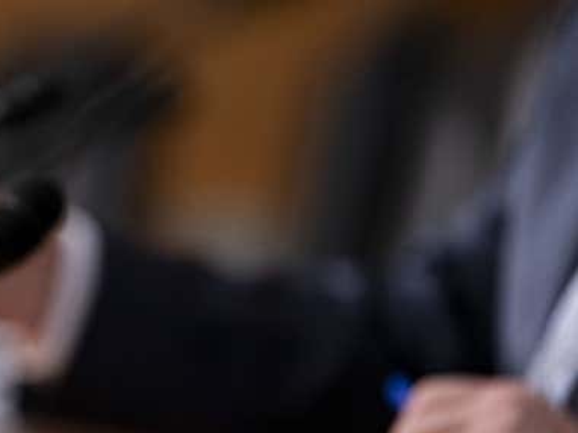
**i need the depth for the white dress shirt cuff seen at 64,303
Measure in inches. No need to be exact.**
Depth: 58 in.

